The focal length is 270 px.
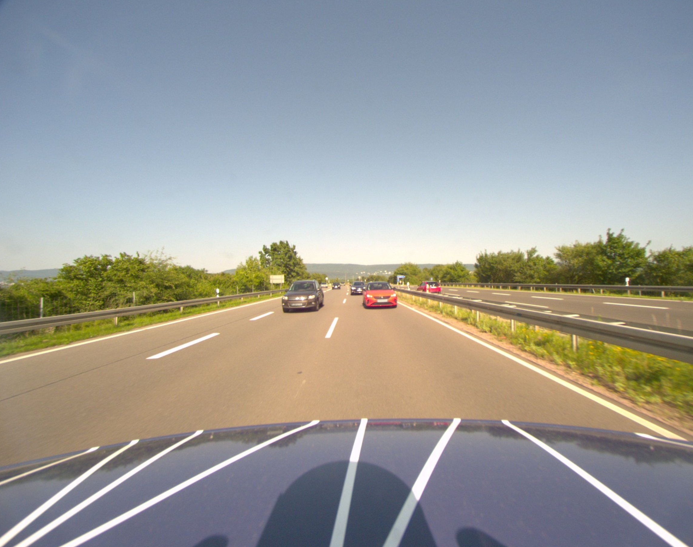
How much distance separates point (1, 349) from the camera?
864 cm

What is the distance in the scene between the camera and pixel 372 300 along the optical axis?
52.1 feet

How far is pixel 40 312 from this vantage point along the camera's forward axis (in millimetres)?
11081

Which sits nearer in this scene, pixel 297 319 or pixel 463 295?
pixel 297 319

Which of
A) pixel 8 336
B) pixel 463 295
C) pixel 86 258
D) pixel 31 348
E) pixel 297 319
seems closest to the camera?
pixel 8 336

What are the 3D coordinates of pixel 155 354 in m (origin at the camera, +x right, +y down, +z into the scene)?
(-4.79, 2.05, 7.23)

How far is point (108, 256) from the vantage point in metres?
16.2

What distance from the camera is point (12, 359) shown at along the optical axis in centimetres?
759

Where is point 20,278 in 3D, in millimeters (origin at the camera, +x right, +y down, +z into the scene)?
(-12548, 215, 11541)

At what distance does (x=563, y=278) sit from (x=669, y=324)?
73.3 ft

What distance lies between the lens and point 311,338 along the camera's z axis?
8.13 metres

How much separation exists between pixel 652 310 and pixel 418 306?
10614 millimetres

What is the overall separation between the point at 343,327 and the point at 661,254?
2550 cm

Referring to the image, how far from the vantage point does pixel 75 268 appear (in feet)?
50.0

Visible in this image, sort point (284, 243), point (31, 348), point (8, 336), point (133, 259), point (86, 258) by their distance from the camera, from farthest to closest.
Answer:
point (284, 243), point (133, 259), point (86, 258), point (31, 348), point (8, 336)

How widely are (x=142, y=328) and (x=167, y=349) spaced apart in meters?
5.25

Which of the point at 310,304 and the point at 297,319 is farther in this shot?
the point at 310,304

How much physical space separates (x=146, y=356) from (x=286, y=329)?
3949 millimetres

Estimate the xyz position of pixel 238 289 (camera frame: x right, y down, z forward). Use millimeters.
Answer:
(-9858, 1490, 26177)

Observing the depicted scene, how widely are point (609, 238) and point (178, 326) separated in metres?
33.1

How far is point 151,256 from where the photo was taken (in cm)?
1621

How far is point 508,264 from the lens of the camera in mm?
36971

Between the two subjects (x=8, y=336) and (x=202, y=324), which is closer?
(x=8, y=336)
